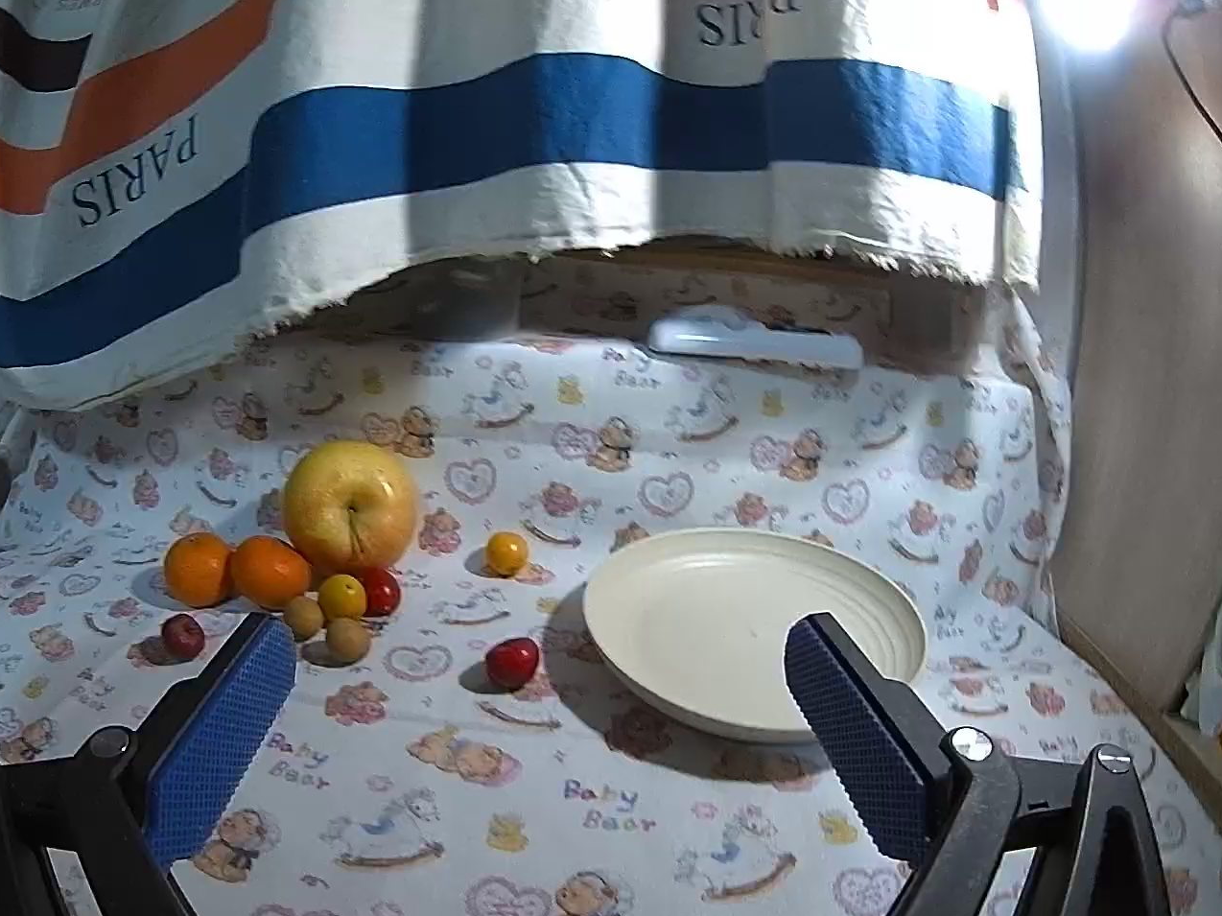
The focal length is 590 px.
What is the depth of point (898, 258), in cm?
27.3
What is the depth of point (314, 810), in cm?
18.8
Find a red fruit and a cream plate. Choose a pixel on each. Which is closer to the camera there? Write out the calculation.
Red fruit: at (511, 660), depth ≈ 26.6 cm
Cream plate: at (754, 629), depth ≈ 30.9 cm
Depths: 26.6 < 30.9
Answer: red fruit
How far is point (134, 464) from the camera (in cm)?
41.3
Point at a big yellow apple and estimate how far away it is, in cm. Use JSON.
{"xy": [351, 511], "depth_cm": 34.3}
